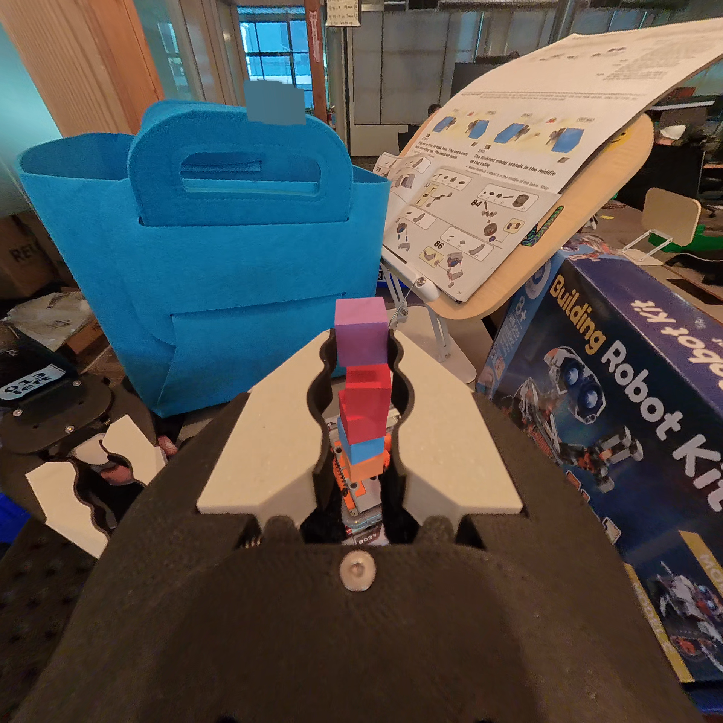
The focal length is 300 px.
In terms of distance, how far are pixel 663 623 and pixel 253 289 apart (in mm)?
371

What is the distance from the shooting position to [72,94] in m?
0.610

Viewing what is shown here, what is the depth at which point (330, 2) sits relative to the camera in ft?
6.548

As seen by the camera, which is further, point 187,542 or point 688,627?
point 688,627

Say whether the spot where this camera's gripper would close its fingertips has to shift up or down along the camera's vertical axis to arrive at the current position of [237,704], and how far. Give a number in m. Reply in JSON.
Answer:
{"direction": "down", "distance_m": 0.057}

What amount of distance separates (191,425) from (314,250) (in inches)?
11.22

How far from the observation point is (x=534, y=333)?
0.974 feet

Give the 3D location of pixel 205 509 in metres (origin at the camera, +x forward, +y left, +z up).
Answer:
(0.062, 0.032, -0.030)

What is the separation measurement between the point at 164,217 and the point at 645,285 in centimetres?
38.0

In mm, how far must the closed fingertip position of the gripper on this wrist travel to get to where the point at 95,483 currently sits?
329

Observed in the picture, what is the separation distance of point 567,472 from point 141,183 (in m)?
0.387

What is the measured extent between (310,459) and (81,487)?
259 millimetres

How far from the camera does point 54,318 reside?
211.8 centimetres

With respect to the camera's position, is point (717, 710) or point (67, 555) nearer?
point (717, 710)

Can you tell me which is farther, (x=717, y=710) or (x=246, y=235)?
(x=246, y=235)

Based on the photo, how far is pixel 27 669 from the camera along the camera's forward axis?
8.73 inches

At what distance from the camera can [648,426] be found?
16.7cm

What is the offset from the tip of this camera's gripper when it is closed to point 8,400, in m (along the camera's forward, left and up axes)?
(0.079, 0.270, -0.045)

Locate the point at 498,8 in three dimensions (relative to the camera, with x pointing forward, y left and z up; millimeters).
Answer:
(4799, -2165, 5579)

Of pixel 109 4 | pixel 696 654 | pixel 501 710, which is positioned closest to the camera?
pixel 501 710

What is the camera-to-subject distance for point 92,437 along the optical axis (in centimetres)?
25.2

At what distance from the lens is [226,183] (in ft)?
0.888

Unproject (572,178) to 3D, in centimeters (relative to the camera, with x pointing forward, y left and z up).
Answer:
(27.4, -19.0, 16.5)

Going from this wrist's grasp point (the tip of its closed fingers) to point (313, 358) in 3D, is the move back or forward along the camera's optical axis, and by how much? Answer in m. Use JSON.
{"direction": "back", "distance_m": 0.043}

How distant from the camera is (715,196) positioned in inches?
154.19

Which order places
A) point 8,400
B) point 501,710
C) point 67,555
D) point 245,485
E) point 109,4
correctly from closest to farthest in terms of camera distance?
point 501,710 → point 245,485 → point 8,400 → point 67,555 → point 109,4

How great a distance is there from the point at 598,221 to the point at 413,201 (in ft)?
8.481
